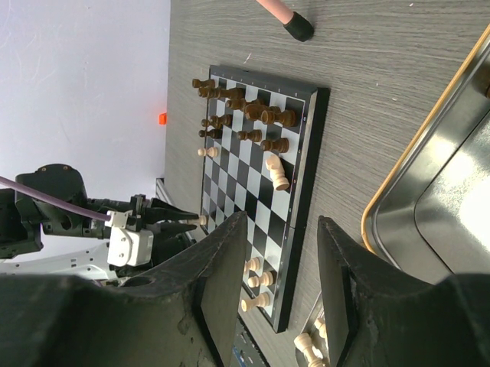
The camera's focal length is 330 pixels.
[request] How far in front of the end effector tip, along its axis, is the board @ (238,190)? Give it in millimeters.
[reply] ~198 mm
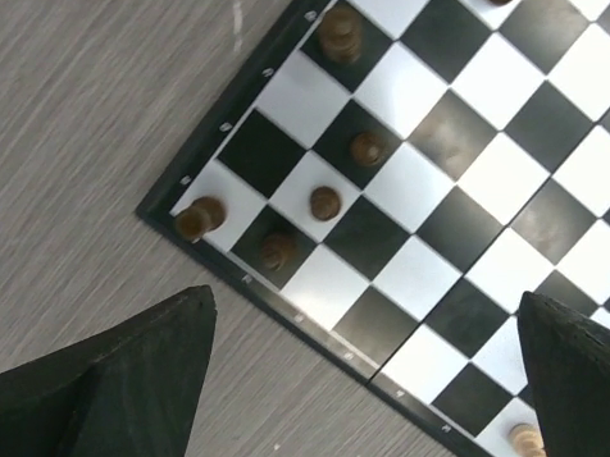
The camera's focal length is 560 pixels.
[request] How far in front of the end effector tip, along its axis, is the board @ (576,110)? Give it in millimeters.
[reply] ~126 mm
